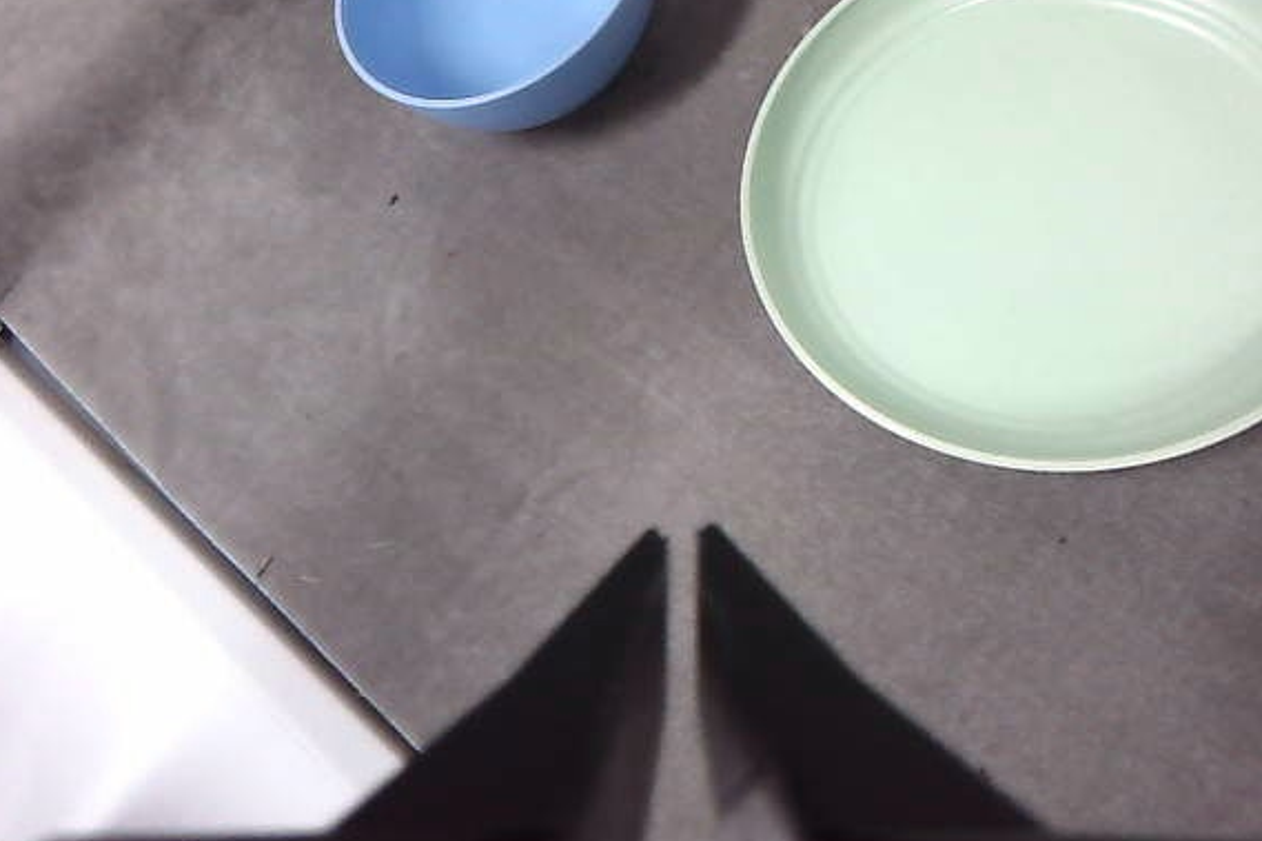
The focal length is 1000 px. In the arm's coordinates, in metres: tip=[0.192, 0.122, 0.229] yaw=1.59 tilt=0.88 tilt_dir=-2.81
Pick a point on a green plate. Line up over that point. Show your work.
Green plate: pixel (1056, 189)
Spot straight below the gripper: (910, 710)
Error right in the image ≈ 0.064 m
Error up in the image ≈ 0.164 m
Image right, in the arm's axes = (cos(yaw), sin(yaw)) = (cos(1.59), sin(1.59)) = (-0.019, 1.000)
Image up, in the arm's axes = (-sin(yaw), cos(yaw)) = (-1.000, -0.019)
Move = error right · image right + error up · image up = 0.064 · (-0.019, 1.000) + 0.164 · (-1.000, -0.019) = (-0.165, 0.061) m
Target = tip + move = (0.192, 0.122) + (-0.165, 0.061) = (0.027, 0.183) m
Length of the move = √((-0.165)² + 0.061²) = 0.176 m
Lined up before the move (within 0.02 m)? 0.176 ≥ 0.02, so no
